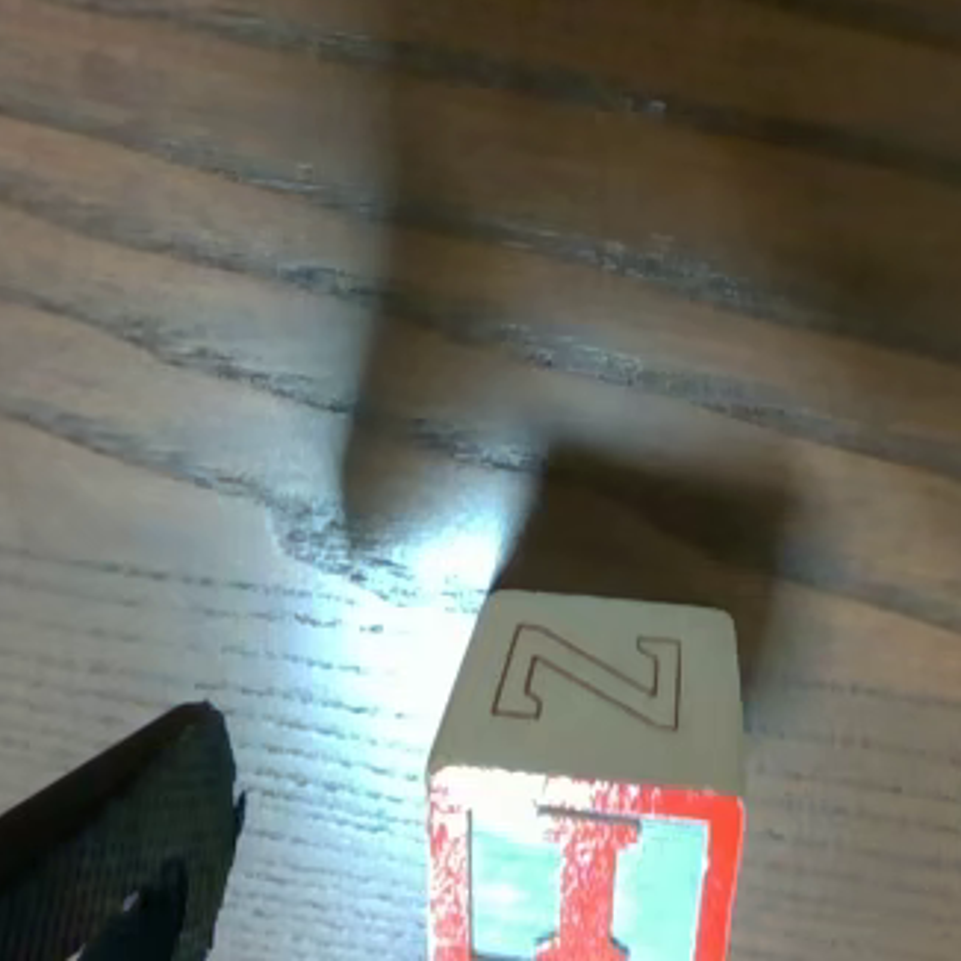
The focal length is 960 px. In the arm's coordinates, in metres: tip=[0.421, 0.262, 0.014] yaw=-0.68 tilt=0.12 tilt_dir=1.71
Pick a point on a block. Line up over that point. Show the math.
Block: pixel (585, 773)
Going straight down, the gripper lands at: (584, 777)
Error right in the picture ≈ 0.001 m
Error up in the picture ≈ 0.006 m
Picture right, in the arm's axes = (cos(yaw), sin(yaw)) = (cos(-0.68), sin(-0.68)) = (0.778, -0.629)
Picture up, in the arm's axes = (-sin(yaw), cos(yaw)) = (0.629, 0.778)
Move = error right × picture right + error up × picture up = 0.001 × (0.778, -0.629) + 0.006 × (0.629, 0.778) = (0.005, 0.004) m
Goal = tip + move = (0.421, 0.262) + (0.005, 0.004) = (0.426, 0.266) m
Length of the move = √(0.005² + 0.004²) = 0.006 m
Already lined up (within 0.02 m)? 0.006 < 0.02, so yes
